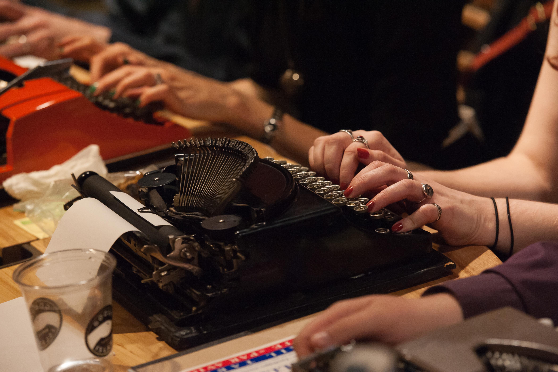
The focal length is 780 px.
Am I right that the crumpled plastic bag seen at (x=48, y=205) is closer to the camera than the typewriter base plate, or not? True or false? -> false
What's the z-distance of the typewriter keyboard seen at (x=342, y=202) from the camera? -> 71.4 cm
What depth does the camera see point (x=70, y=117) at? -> 99.5 cm
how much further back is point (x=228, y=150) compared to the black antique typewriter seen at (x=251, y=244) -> 10.2 cm
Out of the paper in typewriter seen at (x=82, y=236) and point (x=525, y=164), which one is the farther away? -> point (x=525, y=164)
